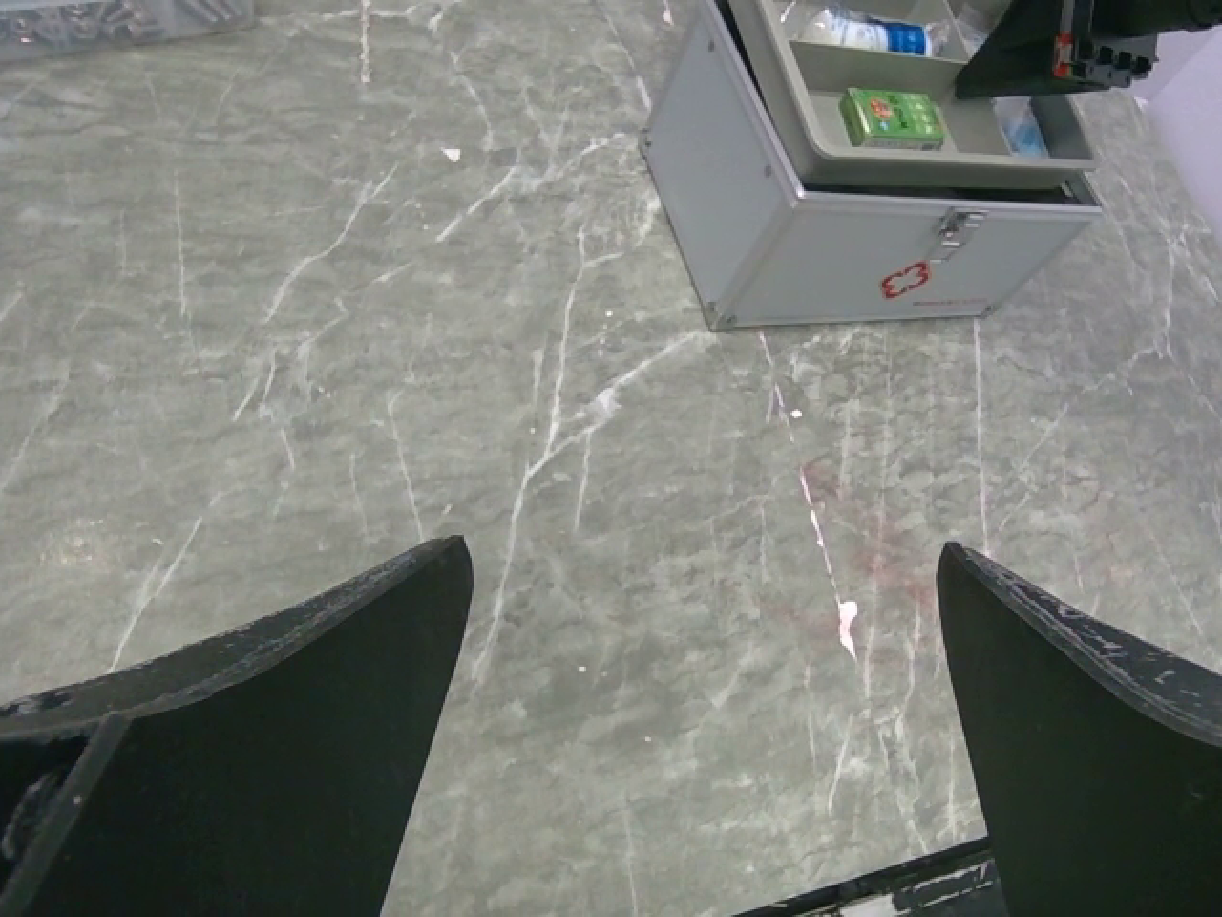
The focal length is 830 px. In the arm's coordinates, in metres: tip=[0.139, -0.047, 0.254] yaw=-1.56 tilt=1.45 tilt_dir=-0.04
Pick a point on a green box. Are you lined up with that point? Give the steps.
Green box: at (890, 119)
Spot straight below the gripper: (466, 783)
Error right in the picture ≈ 0.151 m
Error up in the picture ≈ 0.350 m
Picture right, in the arm's axes = (cos(yaw), sin(yaw)) = (cos(-1.56), sin(-1.56)) = (0.011, -1.000)
Picture up, in the arm's axes = (-sin(yaw), cos(yaw)) = (1.000, 0.011)
Move = error right × picture right + error up × picture up = 0.151 × (0.011, -1.000) + 0.350 × (1.000, 0.011) = (0.352, -0.147) m
New position = tip + move = (0.139, -0.047) + (0.352, -0.147) = (0.491, -0.194) m
Length of the move = √(0.352² + (-0.147)²) = 0.381 m
Lined up (within 0.02 m)? 0.381 ≥ 0.02, so no
